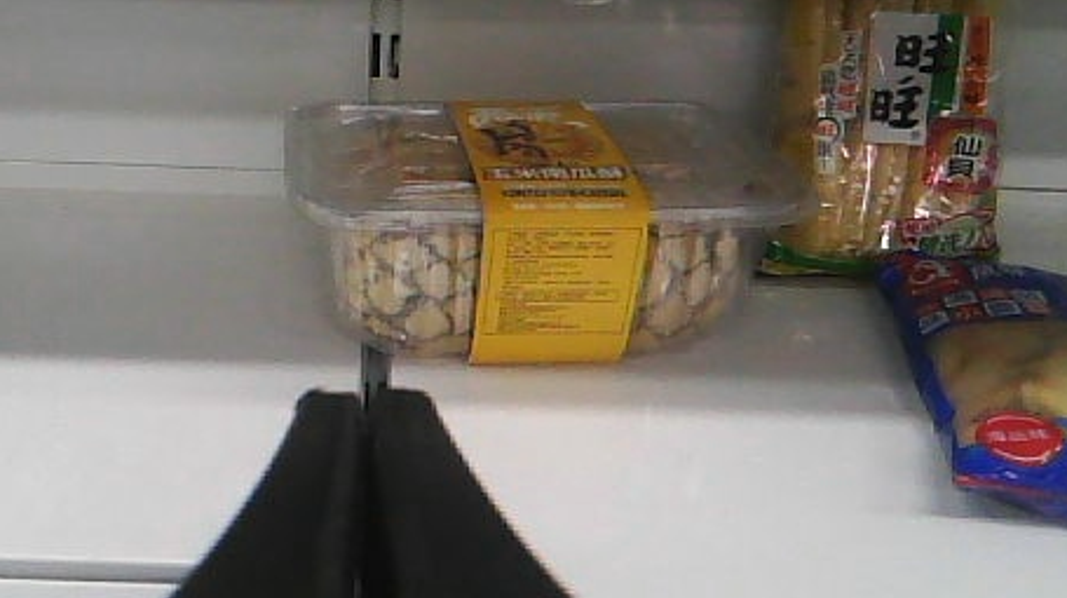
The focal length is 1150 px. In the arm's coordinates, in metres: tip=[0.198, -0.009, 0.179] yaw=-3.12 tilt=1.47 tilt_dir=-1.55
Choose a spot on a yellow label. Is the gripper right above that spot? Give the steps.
Yellow label: at (559, 186)
Where the gripper would land: below the picture
Gap right in the picture: about 0.095 m
Gap up in the picture: about 0.370 m
Picture right, in the arm's axes = (cos(yaw), sin(yaw)) = (cos(-3.12), sin(-3.12)) = (-1.000, -0.022)
Picture up, in the arm's axes = (-sin(yaw), cos(yaw)) = (0.022, -1.000)
Move = gap right * picture right + gap up * picture up = 0.095 * (-1.000, -0.022) + 0.370 * (0.022, -1.000) = (-0.087, -0.372) m
Target = tip + move = (0.198, -0.009) + (-0.087, -0.372) = (0.111, -0.381) m
Distance to move = sqrt((-0.087)^2 + (-0.372)^2) = 0.382 m
Lined up (within 0.02 m)? 0.382 >= 0.02, so no
